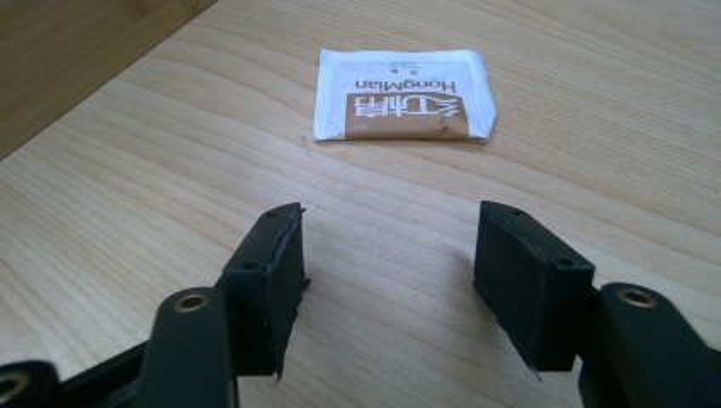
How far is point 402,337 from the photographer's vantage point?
100mm

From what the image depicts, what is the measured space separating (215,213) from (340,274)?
0.047m

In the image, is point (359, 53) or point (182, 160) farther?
point (359, 53)

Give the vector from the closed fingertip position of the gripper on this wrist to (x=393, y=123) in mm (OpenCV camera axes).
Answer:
(3, -36, 21)

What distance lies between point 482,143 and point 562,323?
0.082 meters

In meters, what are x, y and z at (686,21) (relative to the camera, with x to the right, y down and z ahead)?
(0.154, -0.086, 0.174)

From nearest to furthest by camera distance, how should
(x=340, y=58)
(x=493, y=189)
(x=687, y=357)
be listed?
(x=687, y=357) < (x=493, y=189) < (x=340, y=58)

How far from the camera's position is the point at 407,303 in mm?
105

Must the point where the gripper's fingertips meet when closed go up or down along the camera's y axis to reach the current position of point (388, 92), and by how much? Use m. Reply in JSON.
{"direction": "up", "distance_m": 0.049}

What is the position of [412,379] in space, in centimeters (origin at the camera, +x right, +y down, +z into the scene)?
(1.3, 4.5, 9.5)

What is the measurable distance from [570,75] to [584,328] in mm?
127

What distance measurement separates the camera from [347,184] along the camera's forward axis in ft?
0.414

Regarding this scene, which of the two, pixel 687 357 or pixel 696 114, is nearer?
pixel 687 357

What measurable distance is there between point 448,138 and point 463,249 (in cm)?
4.3

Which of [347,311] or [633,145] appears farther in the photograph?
[633,145]

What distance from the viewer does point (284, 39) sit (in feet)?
0.549

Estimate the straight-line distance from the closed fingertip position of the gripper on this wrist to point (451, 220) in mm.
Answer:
22

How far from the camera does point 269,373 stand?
0.223 ft

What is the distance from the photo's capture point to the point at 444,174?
12.8cm

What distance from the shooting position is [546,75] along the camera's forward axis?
0.155 metres

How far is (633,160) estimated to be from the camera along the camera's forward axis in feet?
0.432

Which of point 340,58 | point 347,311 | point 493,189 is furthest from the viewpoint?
point 340,58

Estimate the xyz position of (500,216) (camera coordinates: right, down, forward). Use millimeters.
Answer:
(32, 3, 84)

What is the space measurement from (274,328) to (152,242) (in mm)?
69

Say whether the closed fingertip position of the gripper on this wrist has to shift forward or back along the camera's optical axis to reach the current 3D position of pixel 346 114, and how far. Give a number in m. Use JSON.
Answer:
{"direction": "forward", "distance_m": 0.025}

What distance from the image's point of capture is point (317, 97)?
0.146 metres

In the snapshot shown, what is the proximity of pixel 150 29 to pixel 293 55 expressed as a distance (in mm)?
62
